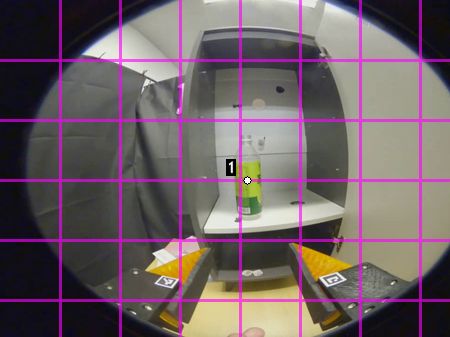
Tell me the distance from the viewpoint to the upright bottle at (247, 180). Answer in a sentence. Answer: From the lens, the upright bottle at (247, 180) is about 12.9 inches away.
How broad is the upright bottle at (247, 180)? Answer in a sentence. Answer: The real-world width of the upright bottle at (247, 180) is close to 2.4 inches.
